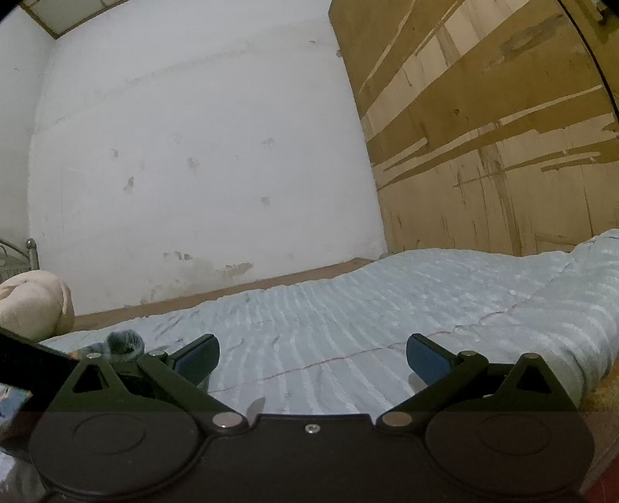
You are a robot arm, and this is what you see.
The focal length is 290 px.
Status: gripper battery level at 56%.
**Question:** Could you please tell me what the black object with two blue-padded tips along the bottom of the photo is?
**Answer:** It is a robotic gripper.

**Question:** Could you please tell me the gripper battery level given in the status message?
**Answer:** 56%

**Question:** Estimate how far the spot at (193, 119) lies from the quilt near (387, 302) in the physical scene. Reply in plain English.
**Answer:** Measured point to point, the quilt near (387, 302) and the spot at (193, 119) are 1.54 metres apart.

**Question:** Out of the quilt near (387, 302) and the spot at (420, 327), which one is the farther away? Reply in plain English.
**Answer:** Comparing the spot at (420, 327) and the quilt near (387, 302), the more distant object is the quilt near (387, 302).

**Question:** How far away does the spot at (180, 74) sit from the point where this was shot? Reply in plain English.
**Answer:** The distance from the camera to the spot at (180, 74) is 1.35 metres.

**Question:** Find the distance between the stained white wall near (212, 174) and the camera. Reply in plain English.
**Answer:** Judging by eye, the stained white wall near (212, 174) is 1.43 metres from the camera.

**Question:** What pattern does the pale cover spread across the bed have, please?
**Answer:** Ribbed stripes

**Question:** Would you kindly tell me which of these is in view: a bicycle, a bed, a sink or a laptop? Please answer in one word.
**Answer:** Bed

